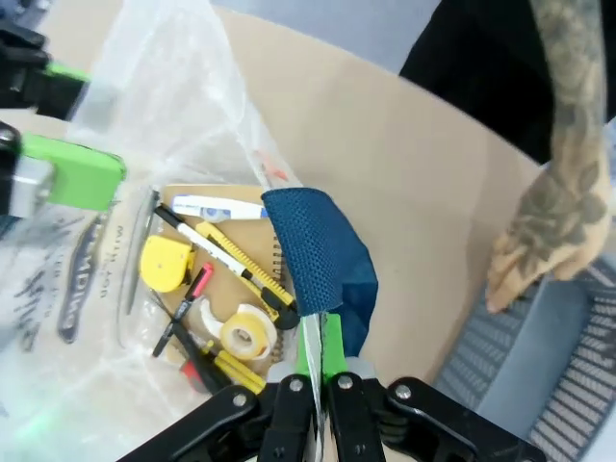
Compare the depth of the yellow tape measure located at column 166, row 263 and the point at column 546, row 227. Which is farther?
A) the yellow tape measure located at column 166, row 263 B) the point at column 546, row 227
A)
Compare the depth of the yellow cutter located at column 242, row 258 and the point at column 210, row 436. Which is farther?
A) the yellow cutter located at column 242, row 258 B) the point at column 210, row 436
A)
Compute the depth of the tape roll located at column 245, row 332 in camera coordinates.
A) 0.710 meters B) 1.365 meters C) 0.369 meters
C)
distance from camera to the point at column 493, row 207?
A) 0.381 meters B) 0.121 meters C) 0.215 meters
A)
